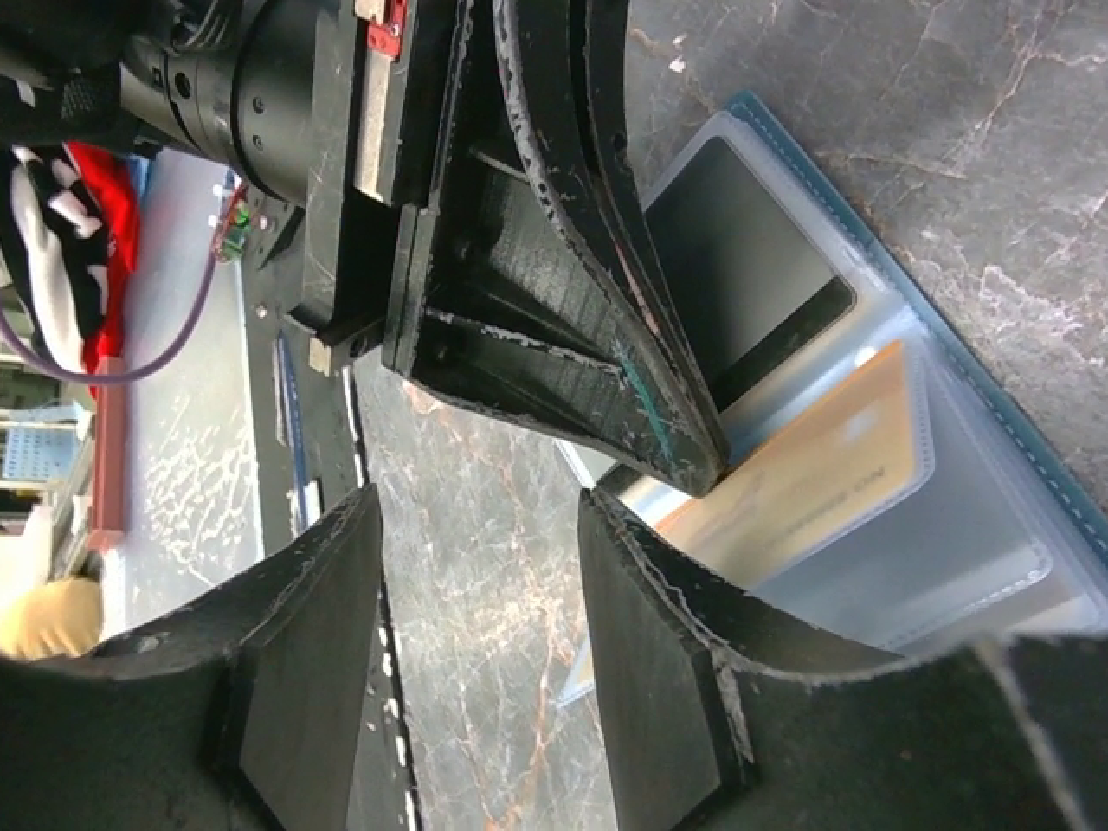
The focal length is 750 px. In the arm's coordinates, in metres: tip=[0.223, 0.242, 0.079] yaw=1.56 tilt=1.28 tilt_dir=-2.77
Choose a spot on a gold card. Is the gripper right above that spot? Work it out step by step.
Gold card: pixel (838, 466)
Where the gripper would land: (703, 518)
Offset right in the image: about 0.048 m
Offset up in the image: about 0.006 m
Image right, in the arm's axes = (cos(yaw), sin(yaw)) = (cos(1.56), sin(1.56)) = (0.011, 1.000)
Image up, in the arm's axes = (-sin(yaw), cos(yaw)) = (-1.000, 0.011)
Move = offset right * image right + offset up * image up = 0.048 * (0.011, 1.000) + 0.006 * (-1.000, 0.011) = (-0.005, 0.048) m
New position = tip + move = (0.223, 0.242) + (-0.005, 0.048) = (0.218, 0.290) m
Length of the move = sqrt((-0.005)^2 + 0.048^2) = 0.048 m
Lined up (within 0.02 m)? 0.048 >= 0.02, so no
